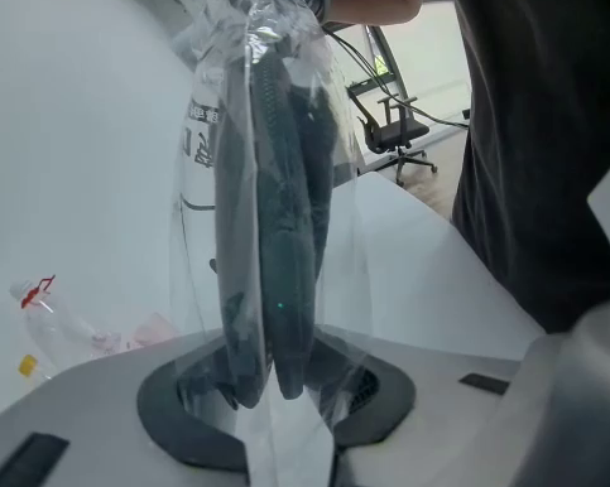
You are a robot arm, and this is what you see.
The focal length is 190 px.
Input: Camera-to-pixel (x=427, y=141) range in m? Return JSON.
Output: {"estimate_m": 2.121}
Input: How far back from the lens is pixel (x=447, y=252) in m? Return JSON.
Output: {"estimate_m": 0.273}
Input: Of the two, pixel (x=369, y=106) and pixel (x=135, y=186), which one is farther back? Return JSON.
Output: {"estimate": "pixel (x=369, y=106)"}
